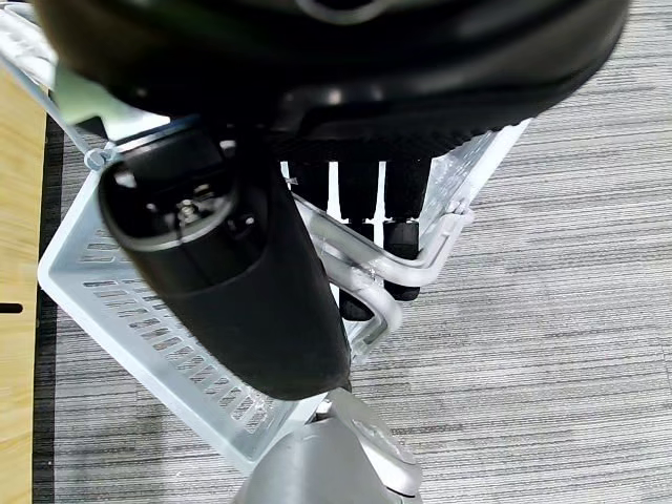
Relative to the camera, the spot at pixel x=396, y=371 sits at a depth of 0.57 m.
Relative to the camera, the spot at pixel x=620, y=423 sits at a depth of 0.53 m.
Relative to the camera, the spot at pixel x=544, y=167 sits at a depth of 0.62 m.
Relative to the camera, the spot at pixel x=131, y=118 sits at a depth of 0.05 m.
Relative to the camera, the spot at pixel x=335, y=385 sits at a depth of 0.09 m.
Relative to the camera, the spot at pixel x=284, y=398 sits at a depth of 0.08 m.
